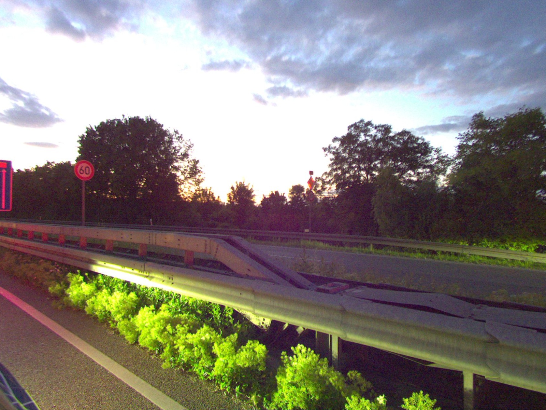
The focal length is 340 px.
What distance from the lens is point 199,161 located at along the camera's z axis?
129 feet

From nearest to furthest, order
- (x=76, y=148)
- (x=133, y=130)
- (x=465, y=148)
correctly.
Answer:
(x=465, y=148)
(x=133, y=130)
(x=76, y=148)

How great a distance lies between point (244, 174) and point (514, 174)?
31945 millimetres

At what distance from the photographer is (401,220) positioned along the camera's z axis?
18.6m

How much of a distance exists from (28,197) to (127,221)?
3197 cm

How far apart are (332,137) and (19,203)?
2500 inches

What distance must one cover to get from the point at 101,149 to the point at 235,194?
618 inches

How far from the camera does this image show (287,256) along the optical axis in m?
13.4

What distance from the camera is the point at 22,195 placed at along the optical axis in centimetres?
6104

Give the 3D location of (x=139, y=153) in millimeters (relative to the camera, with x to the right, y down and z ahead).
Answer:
(-12454, -4691, 31738)

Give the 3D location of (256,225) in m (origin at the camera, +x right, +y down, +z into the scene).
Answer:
(-1.89, 2.22, 38.27)

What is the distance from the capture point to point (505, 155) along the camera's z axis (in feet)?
49.5

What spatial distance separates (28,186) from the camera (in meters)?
58.9

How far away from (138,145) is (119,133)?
10.1ft

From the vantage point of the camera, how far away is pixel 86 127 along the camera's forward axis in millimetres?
37548

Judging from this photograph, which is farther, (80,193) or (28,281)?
(80,193)

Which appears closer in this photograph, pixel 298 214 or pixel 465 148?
pixel 465 148

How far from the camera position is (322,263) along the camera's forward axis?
1145 centimetres

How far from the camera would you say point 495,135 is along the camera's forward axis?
48.1 ft

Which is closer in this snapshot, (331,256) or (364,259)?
(364,259)

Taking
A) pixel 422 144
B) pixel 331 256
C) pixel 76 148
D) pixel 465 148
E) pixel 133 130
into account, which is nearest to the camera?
pixel 331 256

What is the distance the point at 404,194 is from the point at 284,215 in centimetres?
1942

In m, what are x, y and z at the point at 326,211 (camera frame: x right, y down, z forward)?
(5.38, 0.60, 34.40)
